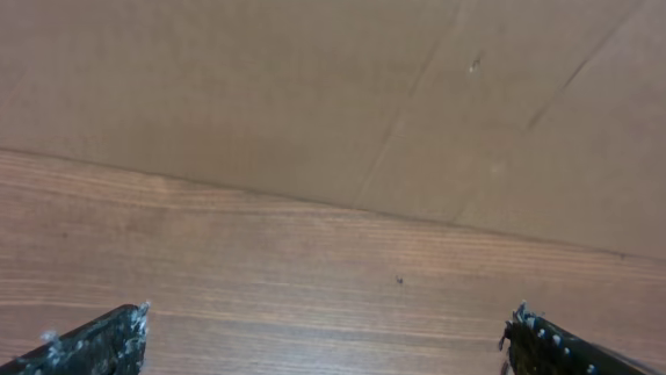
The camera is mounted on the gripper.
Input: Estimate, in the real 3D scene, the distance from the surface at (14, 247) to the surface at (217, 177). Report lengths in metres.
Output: 0.205 m
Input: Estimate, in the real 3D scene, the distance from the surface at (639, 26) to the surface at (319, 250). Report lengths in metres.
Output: 0.372 m
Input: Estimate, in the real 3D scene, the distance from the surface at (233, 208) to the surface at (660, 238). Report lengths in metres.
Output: 0.622 m
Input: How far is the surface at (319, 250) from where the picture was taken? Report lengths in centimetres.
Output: 44.3 cm
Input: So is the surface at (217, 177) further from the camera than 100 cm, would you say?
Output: no
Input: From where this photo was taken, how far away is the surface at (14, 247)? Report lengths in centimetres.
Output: 35.2 cm
